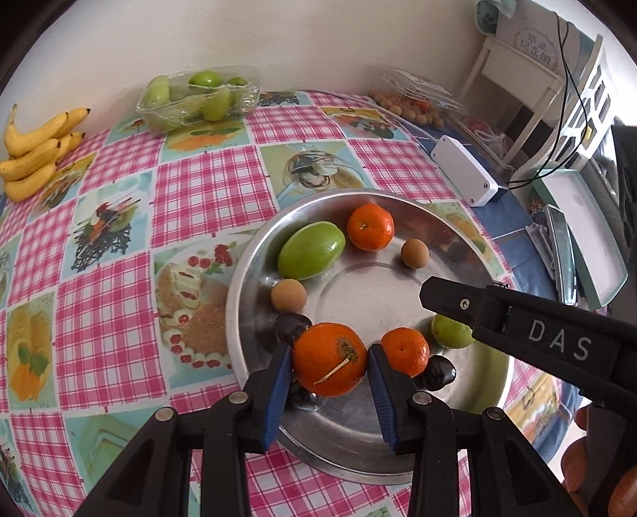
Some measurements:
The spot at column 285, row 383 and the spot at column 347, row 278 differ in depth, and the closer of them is the spot at column 285, row 383.
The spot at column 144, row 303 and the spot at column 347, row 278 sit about 171 mm from each other.
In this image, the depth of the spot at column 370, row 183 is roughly 285 mm.
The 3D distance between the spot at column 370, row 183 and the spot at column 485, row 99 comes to 623 mm.
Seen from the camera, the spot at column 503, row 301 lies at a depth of 61 mm.
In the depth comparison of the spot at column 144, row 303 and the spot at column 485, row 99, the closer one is the spot at column 144, row 303.
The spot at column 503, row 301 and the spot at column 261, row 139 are 313 mm apart.
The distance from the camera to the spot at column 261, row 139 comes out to 293 mm.
